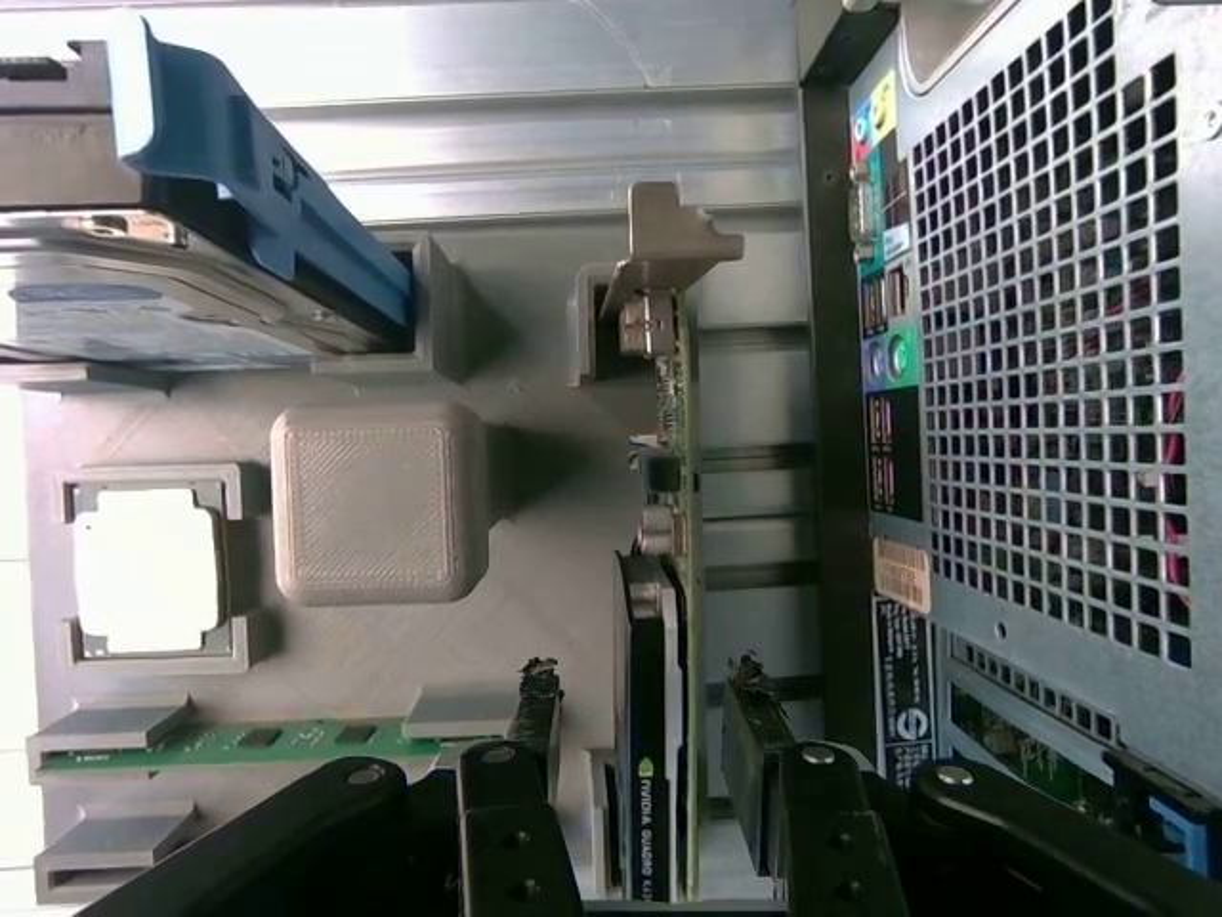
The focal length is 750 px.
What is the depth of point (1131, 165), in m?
0.119
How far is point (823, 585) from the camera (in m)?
0.240
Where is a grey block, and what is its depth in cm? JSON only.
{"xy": [379, 501], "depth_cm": 10.5}
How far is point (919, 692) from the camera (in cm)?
23.8
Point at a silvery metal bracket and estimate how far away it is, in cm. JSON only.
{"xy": [673, 239], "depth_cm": 12.4}
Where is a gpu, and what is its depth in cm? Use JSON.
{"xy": [655, 765], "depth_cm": 17.3}
